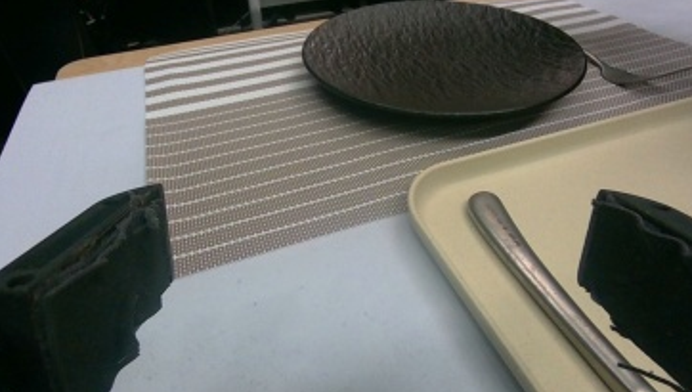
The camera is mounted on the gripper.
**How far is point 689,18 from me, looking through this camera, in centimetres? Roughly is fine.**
Approximately 41 centimetres

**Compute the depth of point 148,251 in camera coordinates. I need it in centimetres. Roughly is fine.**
Approximately 8 centimetres

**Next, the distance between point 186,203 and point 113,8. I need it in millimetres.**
Approximately 1635 millimetres

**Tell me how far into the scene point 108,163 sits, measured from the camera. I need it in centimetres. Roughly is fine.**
Approximately 25 centimetres

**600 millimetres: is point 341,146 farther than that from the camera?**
No

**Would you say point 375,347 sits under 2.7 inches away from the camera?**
No

